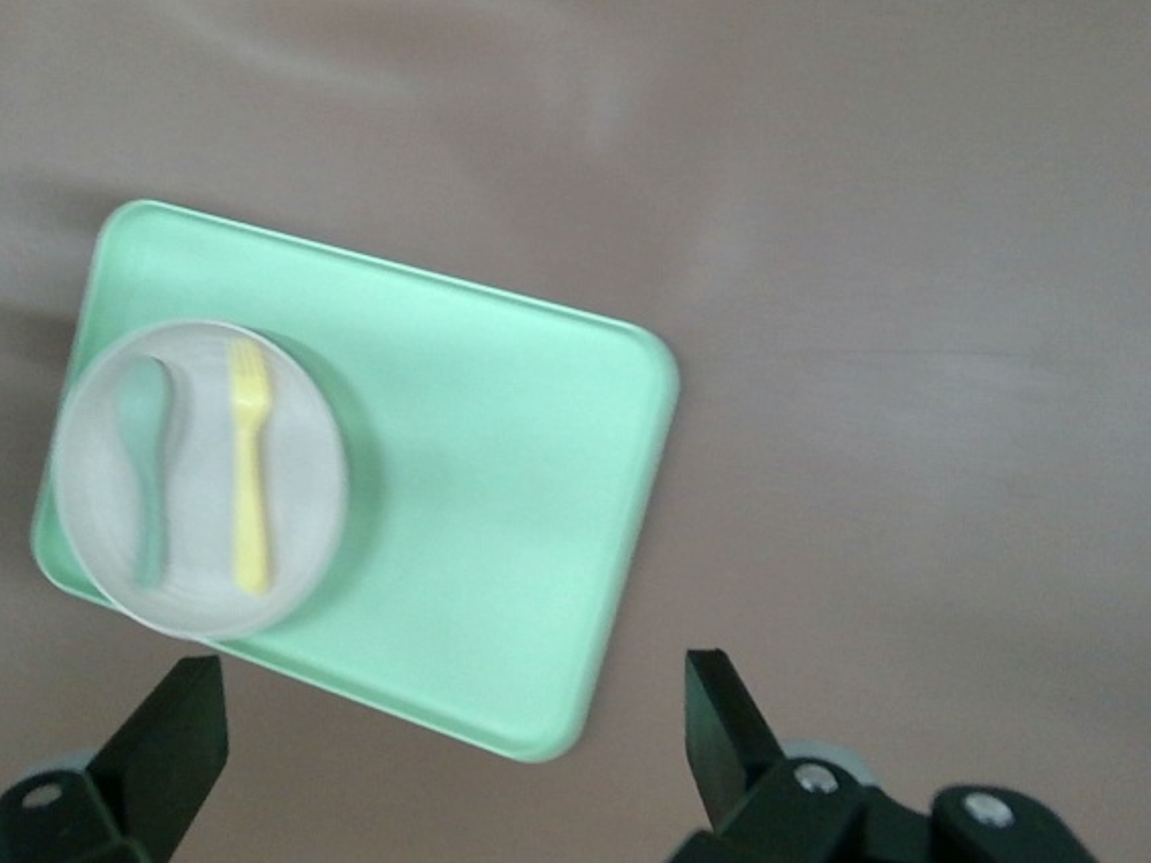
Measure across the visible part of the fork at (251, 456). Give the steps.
Real size ≈ 15.7 cm
Endpoints: (251, 341), (251, 592)
Size in the image = 592 - 341 = 251 px
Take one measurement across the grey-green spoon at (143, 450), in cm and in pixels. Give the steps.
Real size ≈ 14.6 cm
Endpoints: (143, 357), (143, 586)
Size in the image = 586 - 357 = 229 px
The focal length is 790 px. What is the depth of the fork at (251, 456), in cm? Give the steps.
Distance = focal length * real size / size in the image = 790 * 15.7 / 251 = 49.4 cm
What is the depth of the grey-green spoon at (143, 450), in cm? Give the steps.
Distance = focal length * real size / size in the image = 790 * 14.6 / 229 = 50.4 cm
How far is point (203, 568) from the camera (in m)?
0.494
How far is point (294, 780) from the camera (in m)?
0.506
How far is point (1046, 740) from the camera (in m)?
0.418
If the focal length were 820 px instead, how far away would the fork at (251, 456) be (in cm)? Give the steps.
Distance = focal length * real size / size in the image = 820 * 15.7 / 251 = 51.3 cm
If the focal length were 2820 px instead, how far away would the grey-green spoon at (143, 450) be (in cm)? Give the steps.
Distance = focal length * real size / size in the image = 2820 * 14.6 / 229 = 179.8 cm
